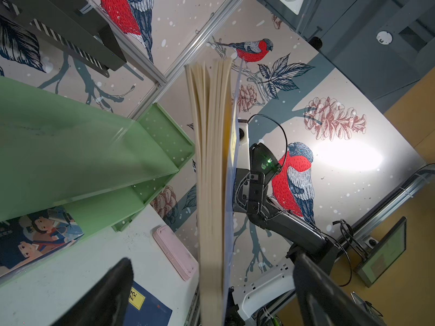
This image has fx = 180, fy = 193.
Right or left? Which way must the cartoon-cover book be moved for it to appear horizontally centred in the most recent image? right
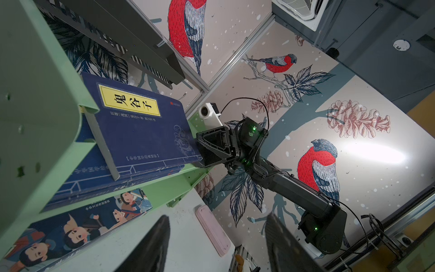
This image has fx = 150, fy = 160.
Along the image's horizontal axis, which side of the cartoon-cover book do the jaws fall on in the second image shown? right
